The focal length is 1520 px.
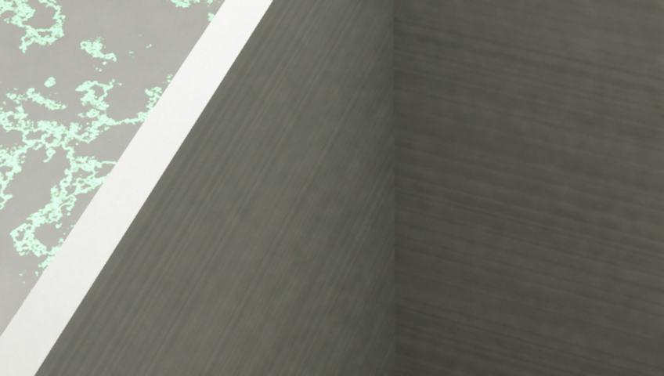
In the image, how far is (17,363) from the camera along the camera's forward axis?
8.93 inches

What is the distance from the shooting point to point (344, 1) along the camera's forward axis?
32.6 cm

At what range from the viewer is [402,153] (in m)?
0.40

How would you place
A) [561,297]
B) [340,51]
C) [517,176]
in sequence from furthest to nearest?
[561,297]
[517,176]
[340,51]

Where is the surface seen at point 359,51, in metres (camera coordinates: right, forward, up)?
(0.006, 0.346, 0.031)

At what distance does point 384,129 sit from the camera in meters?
0.38

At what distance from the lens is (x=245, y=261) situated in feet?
1.00

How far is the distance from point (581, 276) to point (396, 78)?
7.6 centimetres

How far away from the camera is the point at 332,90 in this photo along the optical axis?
33.4 centimetres

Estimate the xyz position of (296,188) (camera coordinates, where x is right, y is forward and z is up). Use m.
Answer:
(-0.008, 0.326, 0.000)

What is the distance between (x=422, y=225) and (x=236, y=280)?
122 millimetres

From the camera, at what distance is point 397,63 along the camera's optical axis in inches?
14.84

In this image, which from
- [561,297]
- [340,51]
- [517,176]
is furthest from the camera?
[561,297]

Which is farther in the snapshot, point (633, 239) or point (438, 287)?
point (438, 287)

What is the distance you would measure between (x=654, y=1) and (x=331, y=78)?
0.07 metres

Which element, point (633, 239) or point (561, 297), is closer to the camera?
point (633, 239)

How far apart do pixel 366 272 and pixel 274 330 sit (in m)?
0.07

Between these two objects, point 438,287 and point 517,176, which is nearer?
point 517,176

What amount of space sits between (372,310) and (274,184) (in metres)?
0.12

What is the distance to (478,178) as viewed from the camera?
1.297 ft

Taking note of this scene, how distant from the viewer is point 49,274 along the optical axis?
0.783 ft

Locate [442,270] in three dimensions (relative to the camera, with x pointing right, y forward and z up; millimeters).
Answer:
(31, 427, -23)

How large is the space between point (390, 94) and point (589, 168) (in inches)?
2.08
